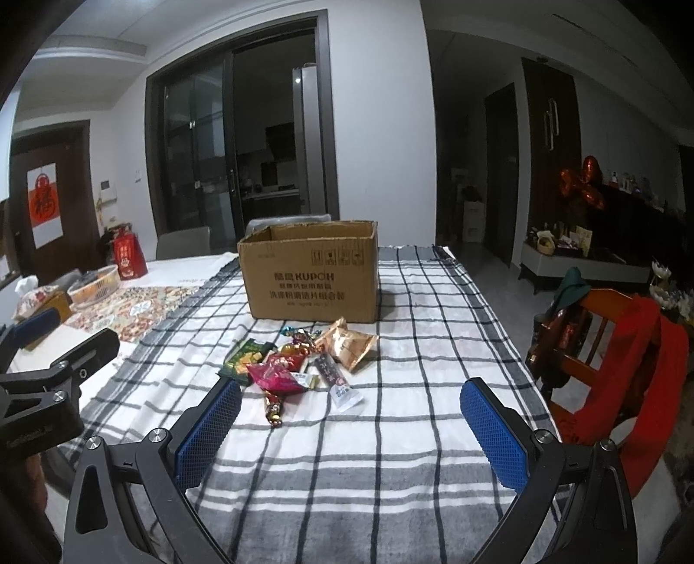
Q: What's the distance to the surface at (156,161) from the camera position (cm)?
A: About 155.2 cm.
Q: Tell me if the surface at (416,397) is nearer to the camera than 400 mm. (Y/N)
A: Y.
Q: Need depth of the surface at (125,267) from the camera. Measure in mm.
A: About 802 mm.
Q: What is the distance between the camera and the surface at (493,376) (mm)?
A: About 321 mm.
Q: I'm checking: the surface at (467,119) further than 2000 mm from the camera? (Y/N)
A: Y.
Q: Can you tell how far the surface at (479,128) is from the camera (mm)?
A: About 2814 mm.
